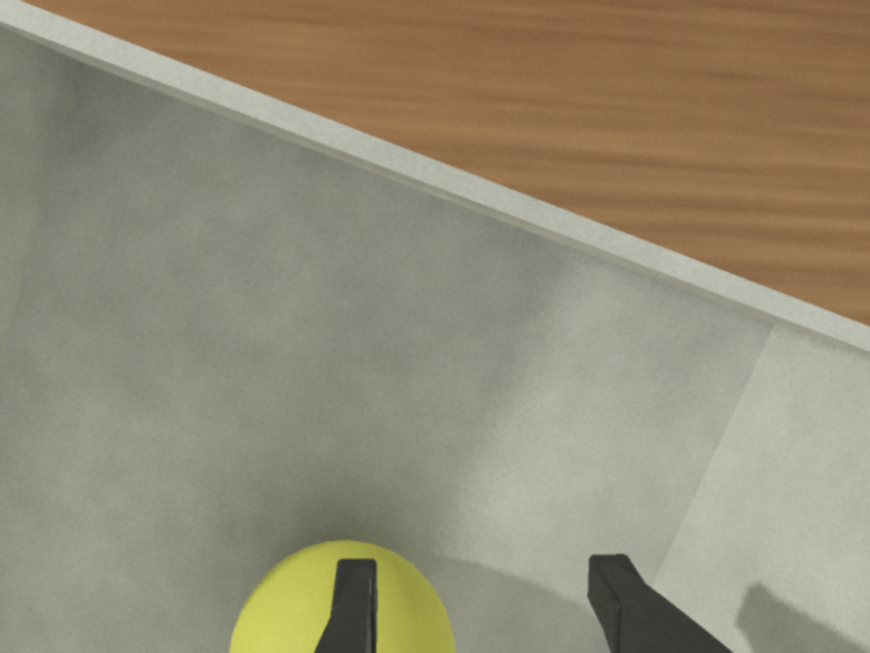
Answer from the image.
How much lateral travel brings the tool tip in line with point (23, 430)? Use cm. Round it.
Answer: Left 12 centimeters.
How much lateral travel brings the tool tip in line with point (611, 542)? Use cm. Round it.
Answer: Right 5 centimeters.
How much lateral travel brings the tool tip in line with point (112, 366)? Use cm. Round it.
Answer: Left 9 centimeters.
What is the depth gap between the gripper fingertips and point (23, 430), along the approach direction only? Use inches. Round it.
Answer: 2 inches.
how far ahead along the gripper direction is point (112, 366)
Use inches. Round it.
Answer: 2 inches.
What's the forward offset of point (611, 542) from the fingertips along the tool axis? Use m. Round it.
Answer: 0.06 meters.
